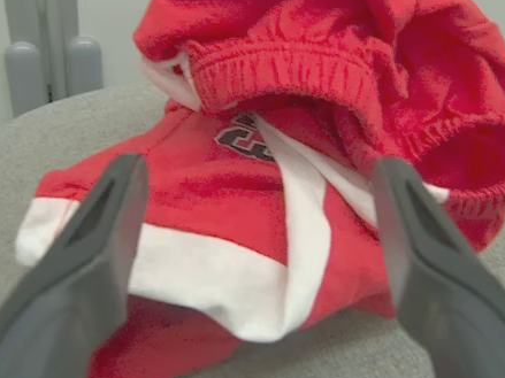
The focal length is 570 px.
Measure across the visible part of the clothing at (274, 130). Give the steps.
Physical size ≈ 18.2 cm
Opposite edges: (15, 252), (497, 26)
Apparent size = √((497 − 15)² + (252 − 26)²) = 532 px
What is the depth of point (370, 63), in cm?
18.0
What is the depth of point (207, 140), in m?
0.205
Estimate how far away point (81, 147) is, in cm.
32.7
